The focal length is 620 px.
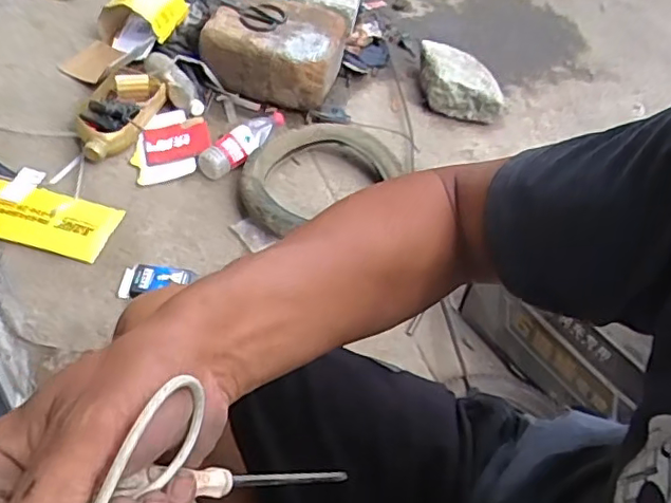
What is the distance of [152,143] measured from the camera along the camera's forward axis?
1.382 meters

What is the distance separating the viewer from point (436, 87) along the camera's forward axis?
4.664 feet

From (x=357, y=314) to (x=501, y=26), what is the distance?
4.662 ft

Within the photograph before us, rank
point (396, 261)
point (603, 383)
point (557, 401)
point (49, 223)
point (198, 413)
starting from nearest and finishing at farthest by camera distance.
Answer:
1. point (198, 413)
2. point (396, 261)
3. point (603, 383)
4. point (557, 401)
5. point (49, 223)

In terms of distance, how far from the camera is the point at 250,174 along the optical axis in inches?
50.41

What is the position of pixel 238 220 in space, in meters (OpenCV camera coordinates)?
(-0.201, -0.064, 1.279)

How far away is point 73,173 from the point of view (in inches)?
51.09

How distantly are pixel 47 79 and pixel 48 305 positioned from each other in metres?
0.644

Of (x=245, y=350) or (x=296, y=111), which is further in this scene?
(x=296, y=111)

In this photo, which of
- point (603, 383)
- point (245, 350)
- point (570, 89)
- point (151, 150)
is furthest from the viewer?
point (570, 89)

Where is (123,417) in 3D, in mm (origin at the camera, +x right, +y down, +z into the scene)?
(-84, 66, 244)

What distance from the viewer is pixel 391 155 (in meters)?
1.348

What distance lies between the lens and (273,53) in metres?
1.375

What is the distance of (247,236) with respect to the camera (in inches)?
49.55

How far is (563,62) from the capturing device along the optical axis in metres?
1.533

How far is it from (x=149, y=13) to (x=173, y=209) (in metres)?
0.565

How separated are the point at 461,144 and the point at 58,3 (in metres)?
1.100

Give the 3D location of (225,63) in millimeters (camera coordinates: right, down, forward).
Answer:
(-255, -434, 1433)

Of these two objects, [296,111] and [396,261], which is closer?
[396,261]

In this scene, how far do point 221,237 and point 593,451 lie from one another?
932mm

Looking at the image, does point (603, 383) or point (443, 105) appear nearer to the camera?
point (603, 383)

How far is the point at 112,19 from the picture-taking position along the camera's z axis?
1503 mm

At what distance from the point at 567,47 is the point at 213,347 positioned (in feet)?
5.029
